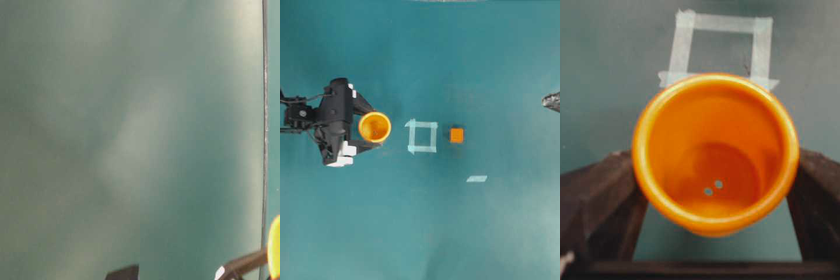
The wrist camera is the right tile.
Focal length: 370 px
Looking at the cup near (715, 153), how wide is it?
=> 0.057 m.
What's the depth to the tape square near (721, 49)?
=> 0.225 m.
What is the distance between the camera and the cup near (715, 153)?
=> 0.163 m.
